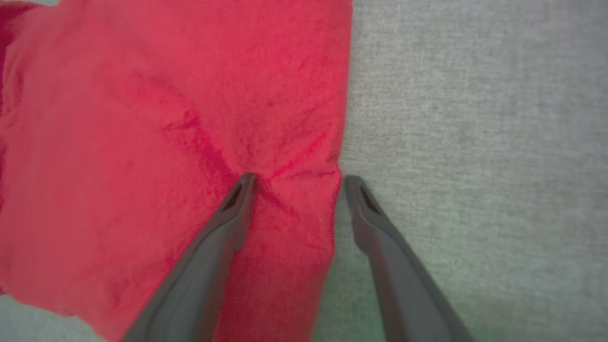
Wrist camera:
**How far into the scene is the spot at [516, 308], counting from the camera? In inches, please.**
3.2 in

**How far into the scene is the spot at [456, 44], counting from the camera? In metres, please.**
0.093 m

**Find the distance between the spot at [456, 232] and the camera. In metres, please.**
0.089 m

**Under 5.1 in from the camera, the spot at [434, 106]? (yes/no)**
Yes

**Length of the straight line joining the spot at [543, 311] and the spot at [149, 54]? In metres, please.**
0.203 m

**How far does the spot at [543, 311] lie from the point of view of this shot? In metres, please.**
0.079 m

